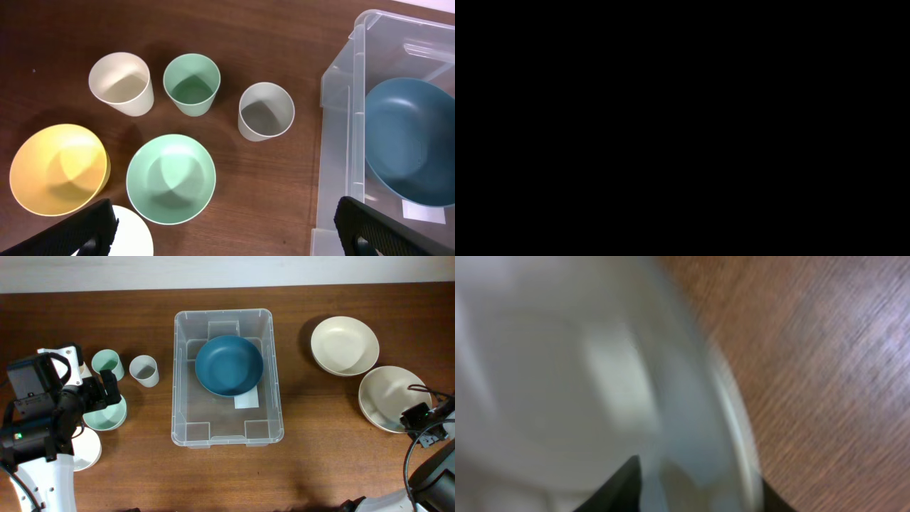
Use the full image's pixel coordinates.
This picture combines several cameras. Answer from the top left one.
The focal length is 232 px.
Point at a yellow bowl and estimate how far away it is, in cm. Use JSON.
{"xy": [57, 168], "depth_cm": 34.3}
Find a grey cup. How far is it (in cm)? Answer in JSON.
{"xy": [265, 110], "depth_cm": 38.4}
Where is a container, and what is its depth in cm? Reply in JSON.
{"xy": [334, 142], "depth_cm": 34.0}
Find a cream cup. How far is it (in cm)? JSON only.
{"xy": [122, 81], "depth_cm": 35.9}
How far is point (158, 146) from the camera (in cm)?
34.4
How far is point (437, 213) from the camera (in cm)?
37.5
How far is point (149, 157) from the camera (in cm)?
34.6
